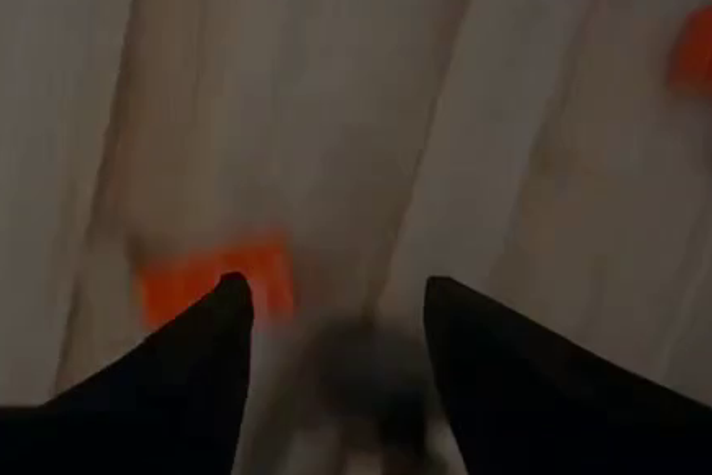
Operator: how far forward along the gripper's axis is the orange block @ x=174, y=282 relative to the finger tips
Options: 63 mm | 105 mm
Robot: 105 mm
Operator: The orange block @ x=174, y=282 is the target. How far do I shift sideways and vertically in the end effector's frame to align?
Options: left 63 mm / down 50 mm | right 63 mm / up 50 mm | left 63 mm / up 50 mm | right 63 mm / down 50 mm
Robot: left 63 mm / down 50 mm
